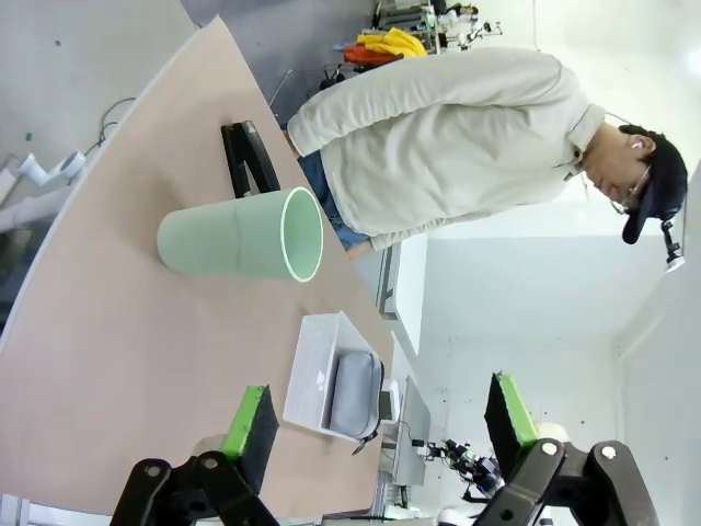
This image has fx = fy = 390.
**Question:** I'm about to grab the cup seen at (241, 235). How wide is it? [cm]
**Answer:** 7.3

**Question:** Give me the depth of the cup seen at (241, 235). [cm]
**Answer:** 33.3

